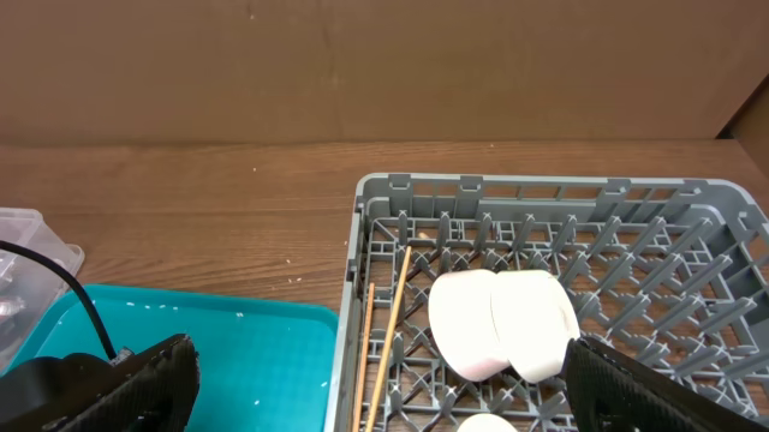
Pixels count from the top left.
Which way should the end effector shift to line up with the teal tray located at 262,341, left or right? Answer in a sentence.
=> To reach the teal tray located at 262,341, the hand has to go left.
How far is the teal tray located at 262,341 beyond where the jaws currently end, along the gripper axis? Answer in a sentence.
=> Ignoring sideways offset, the teal tray located at 262,341 is ahead of the fingertips along the tool axis by 309 millimetres.
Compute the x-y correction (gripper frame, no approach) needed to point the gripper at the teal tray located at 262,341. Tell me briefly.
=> Shift 153 millimetres left and 280 millimetres down.
